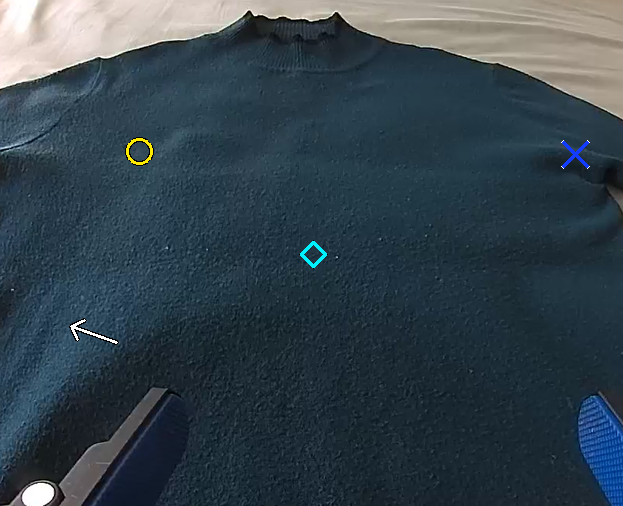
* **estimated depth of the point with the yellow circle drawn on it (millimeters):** 374
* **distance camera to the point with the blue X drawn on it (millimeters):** 378
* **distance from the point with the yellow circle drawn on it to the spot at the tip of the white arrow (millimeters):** 163
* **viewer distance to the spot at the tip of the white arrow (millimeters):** 274
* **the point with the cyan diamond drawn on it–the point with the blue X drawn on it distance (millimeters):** 260
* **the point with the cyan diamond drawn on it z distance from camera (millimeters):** 313
